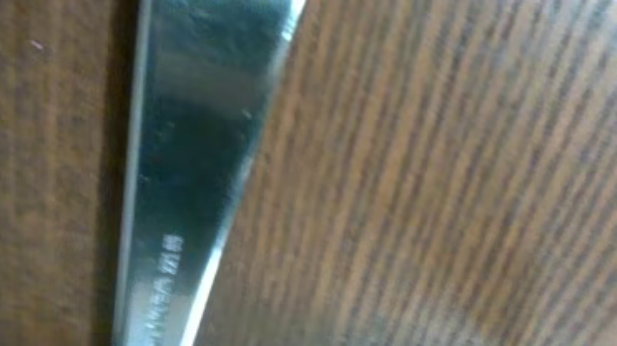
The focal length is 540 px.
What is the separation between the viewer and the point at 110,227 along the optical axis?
0.083 m

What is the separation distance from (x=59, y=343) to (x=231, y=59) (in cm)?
5.7

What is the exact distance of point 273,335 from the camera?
0.305 feet

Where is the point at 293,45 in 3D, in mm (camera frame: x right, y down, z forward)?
(-2, -17, 75)

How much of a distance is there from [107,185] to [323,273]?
37 mm

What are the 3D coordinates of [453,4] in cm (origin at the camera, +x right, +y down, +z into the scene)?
(2.0, -2.3, 7.5)

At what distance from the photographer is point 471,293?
93 mm

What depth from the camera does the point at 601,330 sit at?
99 mm

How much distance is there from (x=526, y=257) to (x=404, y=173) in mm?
27

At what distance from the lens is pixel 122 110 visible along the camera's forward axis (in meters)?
0.076

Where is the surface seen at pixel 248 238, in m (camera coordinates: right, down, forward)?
(-0.009, 0.010, 0.085)

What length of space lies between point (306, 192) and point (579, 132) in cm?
4.3

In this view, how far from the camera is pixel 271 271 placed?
0.088 meters

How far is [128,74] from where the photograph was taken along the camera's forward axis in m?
0.075

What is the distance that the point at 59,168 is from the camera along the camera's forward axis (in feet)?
0.258

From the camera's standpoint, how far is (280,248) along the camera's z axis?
0.087 m

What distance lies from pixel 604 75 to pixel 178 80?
6.2cm
